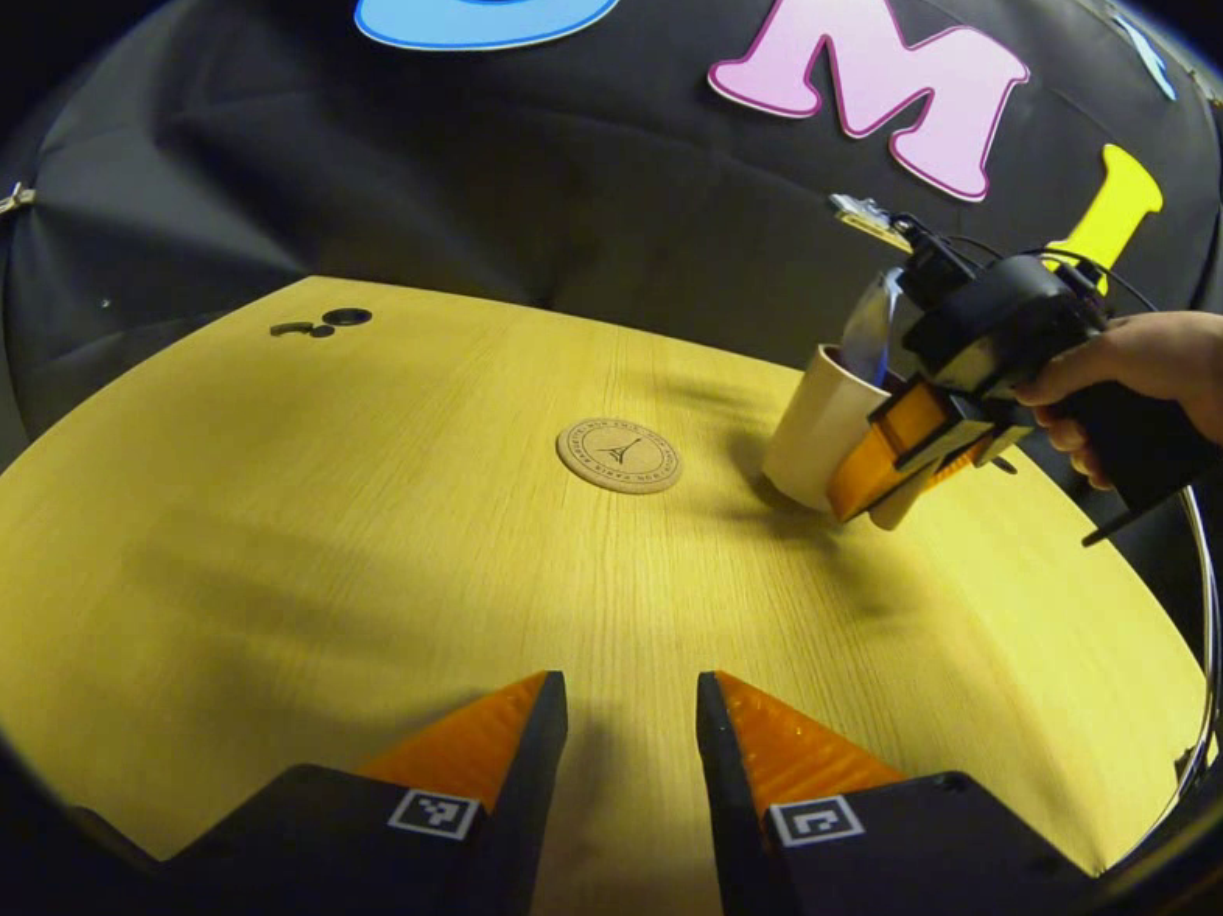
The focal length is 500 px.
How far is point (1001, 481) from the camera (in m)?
0.55
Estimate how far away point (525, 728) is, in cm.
10.8
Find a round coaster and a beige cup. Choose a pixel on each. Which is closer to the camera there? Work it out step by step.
Round coaster: at (613, 450), depth ≈ 35.5 cm
Beige cup: at (820, 430), depth ≈ 31.4 cm
Comparison: 31.4 < 35.5
Answer: beige cup
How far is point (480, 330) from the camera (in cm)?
48.1
